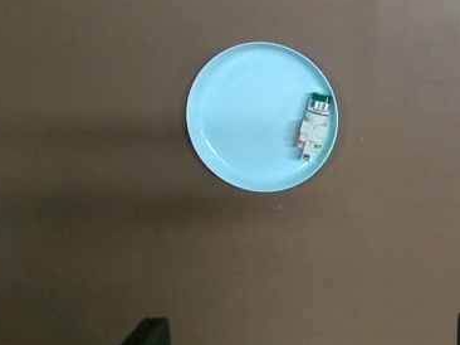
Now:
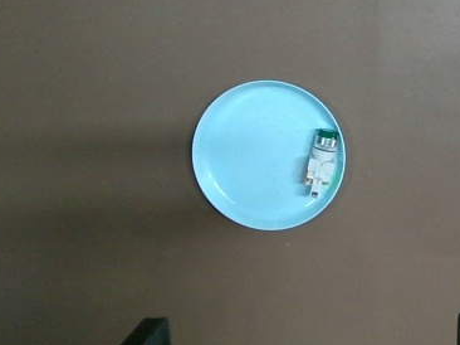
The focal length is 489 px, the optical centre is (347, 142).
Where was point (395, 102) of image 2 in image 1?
[389, 69]
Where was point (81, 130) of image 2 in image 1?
[76, 86]
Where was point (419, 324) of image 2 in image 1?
[405, 290]
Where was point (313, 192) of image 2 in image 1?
[305, 154]
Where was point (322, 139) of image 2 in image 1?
[315, 102]
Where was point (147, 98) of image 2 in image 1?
[143, 57]
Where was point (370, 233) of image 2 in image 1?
[360, 199]
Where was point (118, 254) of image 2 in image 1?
[111, 212]
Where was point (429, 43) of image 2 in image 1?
[425, 10]
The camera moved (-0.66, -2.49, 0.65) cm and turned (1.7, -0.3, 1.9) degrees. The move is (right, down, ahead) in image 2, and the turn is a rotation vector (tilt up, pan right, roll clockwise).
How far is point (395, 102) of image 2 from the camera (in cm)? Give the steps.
Match in image 1: (389, 69)
Lens distortion: small
With the camera's turn undone = (389, 69) rotated by (-1.7, 0.3, -1.9) degrees = (389, 82)
Disparity in y = 82 - 102 = -20 px
Pixels from centre = 82 - 142 = -60 px
Depth = (focal length * move down - pixels from centre * move ahead) / disparity = (489 * (-2.49) - (-60) * 0.65) / (-20) = (-1217.61 - (-39)) / (-20) = -1178.61 / (-20) = 58.9 cm
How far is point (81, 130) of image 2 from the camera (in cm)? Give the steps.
Match in image 1: (76, 86)
Lens distortion: small
With the camera's turn undone = (76, 86) rotated by (-1.7, 0.3, -1.9) degrees = (79, 110)
Disparity in y = 110 - 130 = -20 px
Pixels from centre = 110 - 142 = -32 px
Depth = (focal length * move down - pixels from centre * move ahead) / disparity = (489 * (-2.49) - (-32) * 0.65) / (-20) = (-1217.61 - (-20.8)) / (-20) = -1196.81 / (-20) = 59.8 cm
